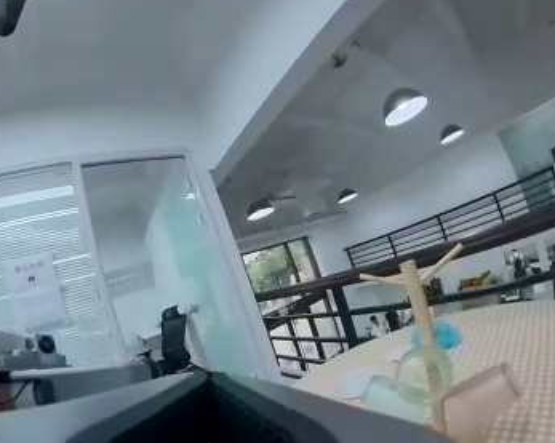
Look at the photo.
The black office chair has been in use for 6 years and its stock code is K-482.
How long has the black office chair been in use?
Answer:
6 years
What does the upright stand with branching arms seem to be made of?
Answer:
Light-coloured wood
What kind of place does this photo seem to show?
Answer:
It seems to be an indoor office or workspace with a glass-walled room and an upper level with railings.
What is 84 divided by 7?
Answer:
12
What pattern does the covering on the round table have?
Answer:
It has a small checked pattern in beige and white.
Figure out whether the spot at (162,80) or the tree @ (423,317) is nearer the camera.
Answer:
The tree @ (423,317) is closer to the camera.
